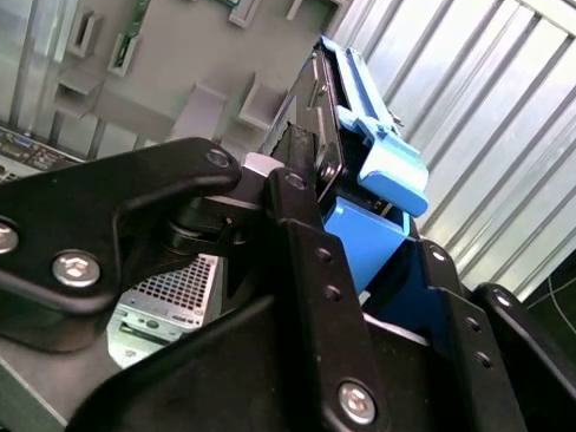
ok so the point at x=447, y=148 and the point at x=367, y=398, which one is further away from the camera in this shot the point at x=447, y=148
Is the point at x=549, y=380 farther from the camera than the point at x=368, y=23? Reply YES or NO. NO
If you stretched a string from the point at x=447, y=148 straight to the point at x=368, y=23, how long would it be? Roughly is fine. about 0.15 metres
